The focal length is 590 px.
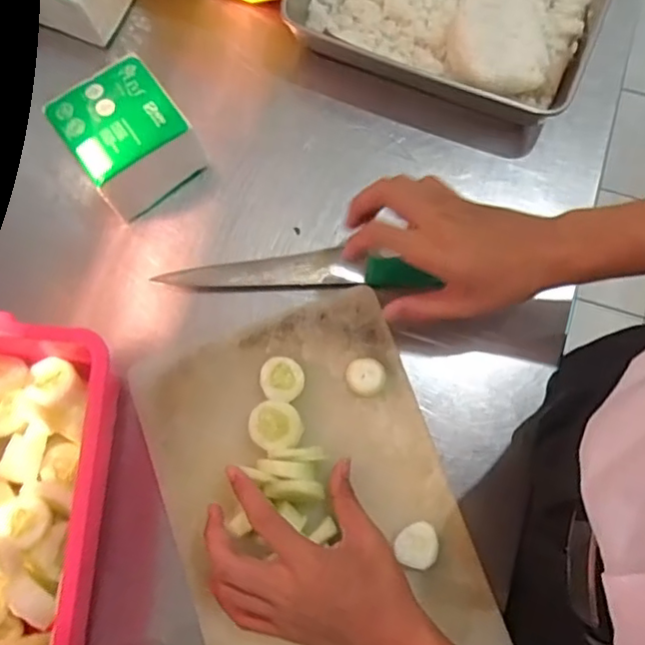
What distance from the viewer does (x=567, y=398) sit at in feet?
1.510

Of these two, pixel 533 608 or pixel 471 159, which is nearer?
pixel 533 608

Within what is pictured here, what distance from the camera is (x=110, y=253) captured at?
1.819ft

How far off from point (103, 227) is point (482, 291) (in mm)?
360

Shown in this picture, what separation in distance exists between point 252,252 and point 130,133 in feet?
0.470

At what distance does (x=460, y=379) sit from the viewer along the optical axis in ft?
1.698

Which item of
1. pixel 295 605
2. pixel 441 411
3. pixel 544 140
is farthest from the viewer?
pixel 544 140

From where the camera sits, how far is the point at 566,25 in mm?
556

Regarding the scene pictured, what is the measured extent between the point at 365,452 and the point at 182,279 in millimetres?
222

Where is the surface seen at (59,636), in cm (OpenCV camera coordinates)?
(-17.8, 21.3, 39.9)

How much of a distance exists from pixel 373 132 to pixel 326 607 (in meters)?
0.426

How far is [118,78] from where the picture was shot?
512 millimetres

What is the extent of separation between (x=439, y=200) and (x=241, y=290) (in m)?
0.194

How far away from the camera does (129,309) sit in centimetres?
53.4

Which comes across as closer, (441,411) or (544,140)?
(441,411)

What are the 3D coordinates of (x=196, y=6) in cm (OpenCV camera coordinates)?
(-13.3, -33.2, 61.8)

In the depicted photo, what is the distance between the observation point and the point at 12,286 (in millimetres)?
592

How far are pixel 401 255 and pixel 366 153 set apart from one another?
17.2 centimetres

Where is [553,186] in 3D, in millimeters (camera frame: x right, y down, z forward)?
(224, -132, 570)

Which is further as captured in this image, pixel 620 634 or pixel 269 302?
pixel 269 302

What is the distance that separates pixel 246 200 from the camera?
56.2cm

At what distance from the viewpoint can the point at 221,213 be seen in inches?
22.02

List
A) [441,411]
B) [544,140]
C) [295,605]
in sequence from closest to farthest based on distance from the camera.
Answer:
[295,605] → [441,411] → [544,140]
